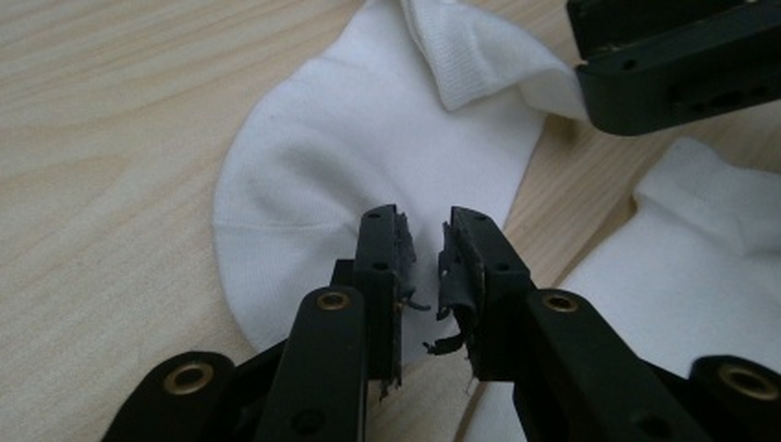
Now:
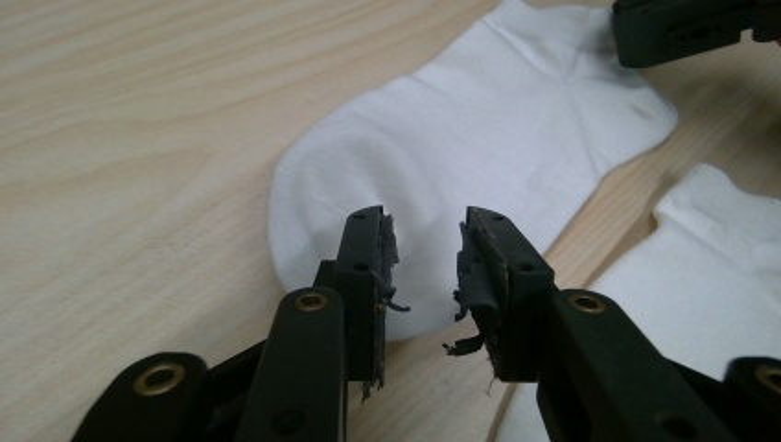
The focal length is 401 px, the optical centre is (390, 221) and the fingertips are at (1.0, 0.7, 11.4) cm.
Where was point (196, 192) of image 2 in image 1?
[112, 203]
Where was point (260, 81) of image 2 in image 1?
[187, 76]
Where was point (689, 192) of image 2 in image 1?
[672, 170]
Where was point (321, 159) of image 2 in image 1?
[257, 157]
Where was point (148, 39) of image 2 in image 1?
[59, 35]
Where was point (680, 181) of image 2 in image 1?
[662, 158]
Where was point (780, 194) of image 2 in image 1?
[774, 166]
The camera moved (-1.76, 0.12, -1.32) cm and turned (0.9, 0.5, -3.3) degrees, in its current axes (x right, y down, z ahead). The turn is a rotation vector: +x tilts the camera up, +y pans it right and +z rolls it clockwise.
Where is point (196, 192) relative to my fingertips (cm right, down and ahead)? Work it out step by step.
In image 1: (112, 203)
Lens distortion: small
Without the rotation = (112, 203) rotated by (-0.9, -0.5, 3.3) degrees = (108, 193)
Shift in x = 108 - 196 = -88 px
Pixels from centre = 108 - 390 = -282 px
Depth = (focal length * move right - pixels from centre * move ahead) / shift = (401 * (-1.76) - (-282) * (-1.32)) / (-88) = (-705.76 - 372.24) / (-88) = -1078 / (-88) = 12.2 cm
Right of the camera = (x - centre x) * depth / focal length = (196 - 390) * 12.2 / 401 = -5.9 cm
Down from the camera = (y - centre y) * depth / focal length = (192 - 221) * 12.2 / 401 = -0.9 cm
Offset = (right, down, depth) - fingertips = (-5.9, -0.9, 12.2) - (1.0, 0.7, 11.4) = (-6.9, -1.6, 0.8) cm
If I closed now, would that point be between the fingertips? no
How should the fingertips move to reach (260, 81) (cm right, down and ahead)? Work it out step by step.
In image 1: (187, 76)
Lens distortion: small
Without the rotation = (187, 76) rotated by (-0.9, -0.5, 3.3) degrees = (192, 71)
Shift in x = 192 - 260 = -68 px
Pixels from centre = 192 - 390 = -198 px
Depth = (focal length * move right - pixels from centre * move ahead) / shift = (401 * (-1.76) - (-198) * (-1.32)) / (-68) = (-705.76 - 261.36) / (-68) = -967.12 / (-68) = 14.2 cm
Right of the camera = (x - centre x) * depth / focal length = (260 - 390) * 14.2 / 401 = -4.6 cm
Down from the camera = (y - centre y) * depth / focal length = (81 - 221) * 14.2 / 401 = -5.0 cm
Offset = (right, down, depth) - fingertips = (-4.6, -5.0, 14.2) - (1.0, 0.7, 11.4) = (-5.6, -5.7, 2.8) cm
If I closed now, would that point be between the fingertips? no
